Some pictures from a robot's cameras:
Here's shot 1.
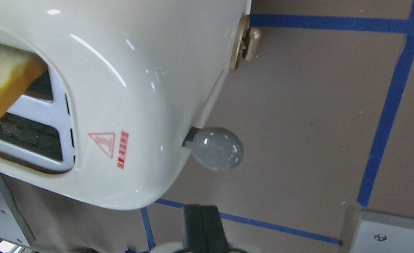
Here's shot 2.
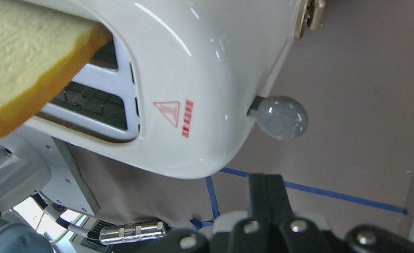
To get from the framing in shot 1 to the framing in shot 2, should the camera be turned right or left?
left

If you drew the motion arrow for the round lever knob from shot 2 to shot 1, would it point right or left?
left

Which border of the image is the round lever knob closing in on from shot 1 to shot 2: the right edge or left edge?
right edge

